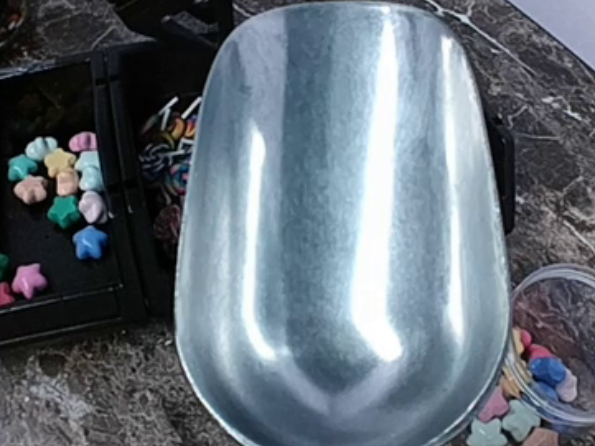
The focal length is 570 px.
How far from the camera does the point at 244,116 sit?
4.65 inches

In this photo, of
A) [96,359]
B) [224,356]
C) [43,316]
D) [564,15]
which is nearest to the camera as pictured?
[224,356]

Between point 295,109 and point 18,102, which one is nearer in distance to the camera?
point 295,109

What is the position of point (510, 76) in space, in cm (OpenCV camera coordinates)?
(20.7, -14.3, 51.2)

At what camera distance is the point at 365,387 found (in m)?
0.10

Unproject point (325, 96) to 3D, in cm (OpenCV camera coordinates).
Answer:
(0.6, -2.8, 12.2)

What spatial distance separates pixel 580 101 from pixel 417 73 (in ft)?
1.53

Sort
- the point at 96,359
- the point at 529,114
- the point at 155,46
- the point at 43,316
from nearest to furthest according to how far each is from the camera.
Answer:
the point at 43,316 → the point at 96,359 → the point at 155,46 → the point at 529,114

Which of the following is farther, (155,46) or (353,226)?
(155,46)

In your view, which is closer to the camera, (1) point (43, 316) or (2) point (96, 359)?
(1) point (43, 316)

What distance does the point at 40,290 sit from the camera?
0.33 m

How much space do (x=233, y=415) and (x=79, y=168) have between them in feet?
1.07

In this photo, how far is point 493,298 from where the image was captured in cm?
9.6

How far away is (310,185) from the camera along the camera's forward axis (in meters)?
0.12

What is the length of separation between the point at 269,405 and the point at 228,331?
0.050ft

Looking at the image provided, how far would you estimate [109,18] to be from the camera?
503mm

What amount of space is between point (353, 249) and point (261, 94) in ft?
0.13

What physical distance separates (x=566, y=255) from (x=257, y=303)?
355mm

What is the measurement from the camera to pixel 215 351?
0.10 metres

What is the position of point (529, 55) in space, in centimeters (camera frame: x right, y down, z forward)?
(24.2, -17.6, 53.8)

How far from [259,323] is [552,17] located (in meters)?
0.62

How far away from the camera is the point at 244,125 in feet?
0.39

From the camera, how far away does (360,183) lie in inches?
4.60
